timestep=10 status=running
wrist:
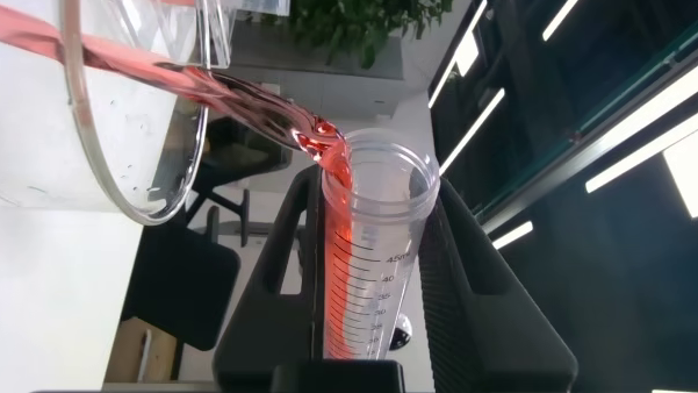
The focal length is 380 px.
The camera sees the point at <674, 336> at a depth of 2.74 meters.
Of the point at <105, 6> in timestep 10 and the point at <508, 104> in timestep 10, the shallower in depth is the point at <105, 6> in timestep 10.
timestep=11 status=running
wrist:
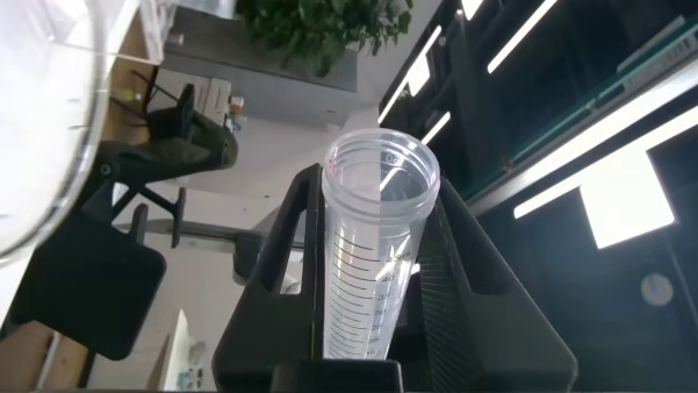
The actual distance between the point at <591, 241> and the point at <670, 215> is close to 0.69 meters.
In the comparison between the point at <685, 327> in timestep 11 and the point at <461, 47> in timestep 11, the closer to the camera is the point at <685, 327> in timestep 11.
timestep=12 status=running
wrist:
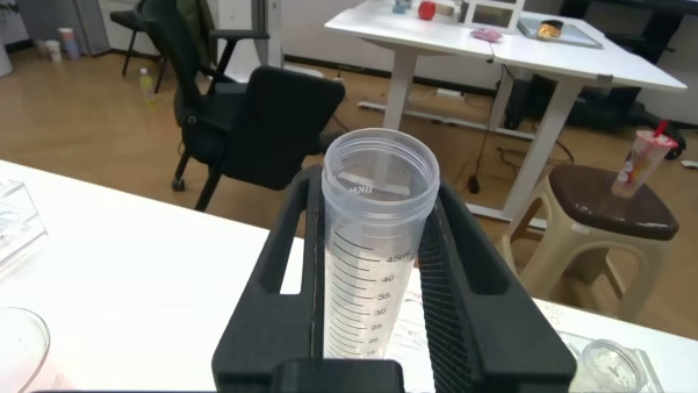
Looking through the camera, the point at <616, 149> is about 2.47 meters away.
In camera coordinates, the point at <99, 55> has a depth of 2.84 meters.
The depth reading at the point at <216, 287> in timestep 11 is 2.92 meters.
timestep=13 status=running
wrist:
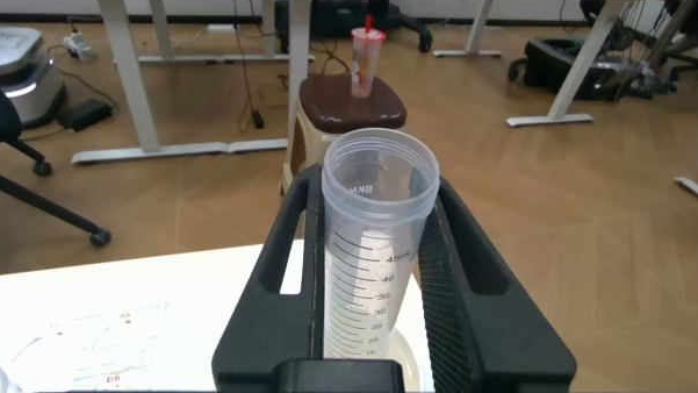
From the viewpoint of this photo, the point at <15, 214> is 1.23 meters away.
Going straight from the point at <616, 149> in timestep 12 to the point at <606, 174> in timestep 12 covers 1.63 meters.
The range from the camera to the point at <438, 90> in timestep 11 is 4.91 meters.
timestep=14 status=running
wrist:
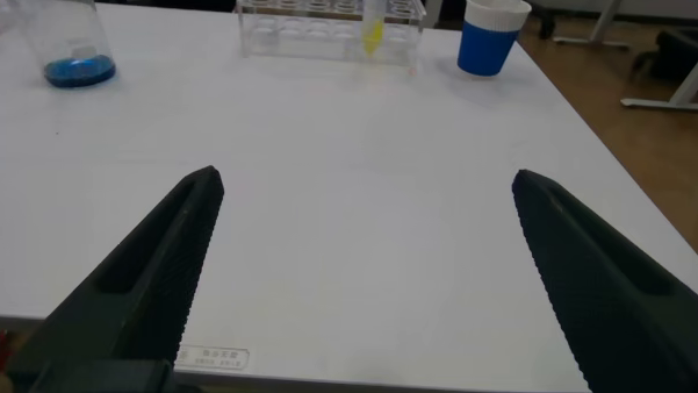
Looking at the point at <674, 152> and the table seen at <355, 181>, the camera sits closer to the table seen at <355, 181>.
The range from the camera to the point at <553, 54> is 2.55 meters.
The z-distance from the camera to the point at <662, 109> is 2.08 meters.
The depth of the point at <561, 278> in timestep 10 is 3.71 meters.
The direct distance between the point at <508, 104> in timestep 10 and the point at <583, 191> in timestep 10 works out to 1.39 meters.
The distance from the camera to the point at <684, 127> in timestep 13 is 2.25 meters.
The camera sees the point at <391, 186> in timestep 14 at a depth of 0.34 meters.
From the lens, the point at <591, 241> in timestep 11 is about 2.87 meters away.
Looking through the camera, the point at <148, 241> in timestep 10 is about 0.80 meters away.
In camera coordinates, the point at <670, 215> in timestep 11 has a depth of 2.22 meters.
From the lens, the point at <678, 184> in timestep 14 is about 1.59 meters away.
